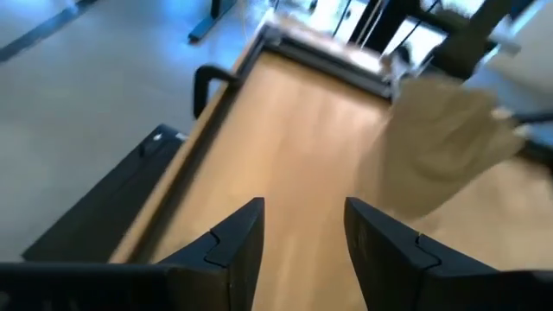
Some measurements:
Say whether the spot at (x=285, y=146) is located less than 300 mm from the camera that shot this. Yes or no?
No.

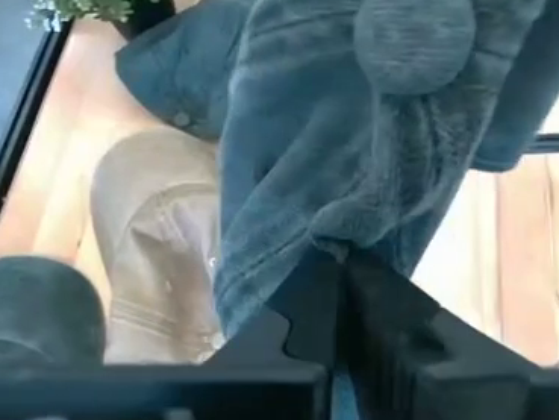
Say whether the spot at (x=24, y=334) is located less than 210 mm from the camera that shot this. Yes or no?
No.

